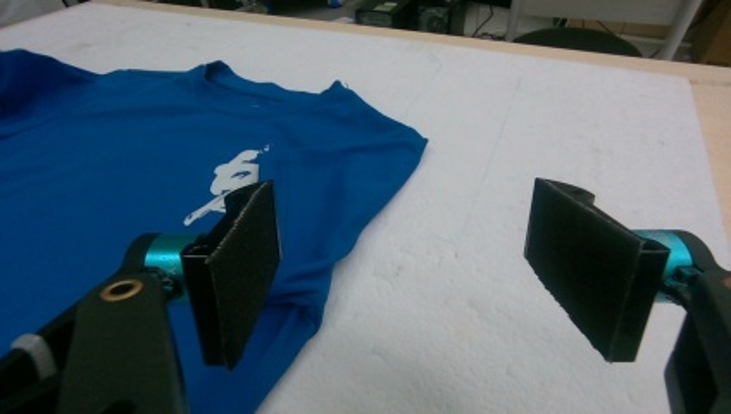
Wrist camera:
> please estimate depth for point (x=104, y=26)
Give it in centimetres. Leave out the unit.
50.4
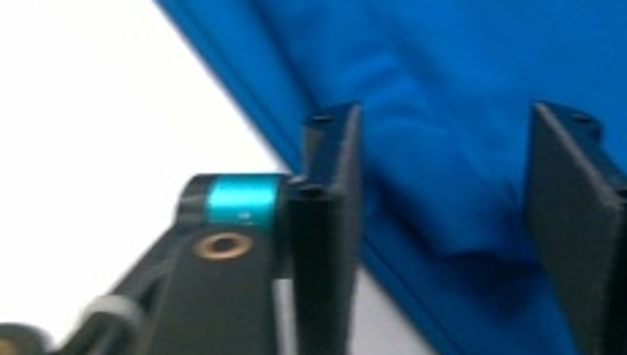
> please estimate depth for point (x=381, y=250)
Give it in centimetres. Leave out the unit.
9.7
